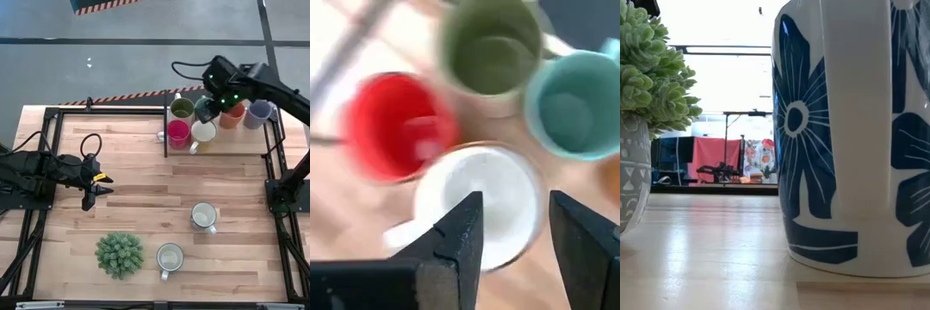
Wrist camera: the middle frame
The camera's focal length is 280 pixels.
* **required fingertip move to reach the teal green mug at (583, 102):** Right: 88 mm, up: 3 mm, forward: 206 mm
